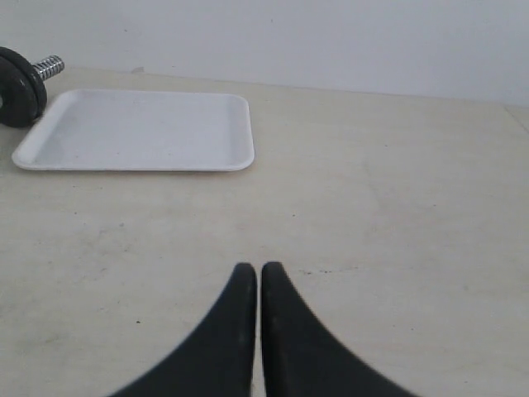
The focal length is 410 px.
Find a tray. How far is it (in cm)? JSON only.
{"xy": [136, 129], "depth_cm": 52.5}
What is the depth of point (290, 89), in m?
0.67
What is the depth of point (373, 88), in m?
0.68
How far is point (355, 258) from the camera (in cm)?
36.5
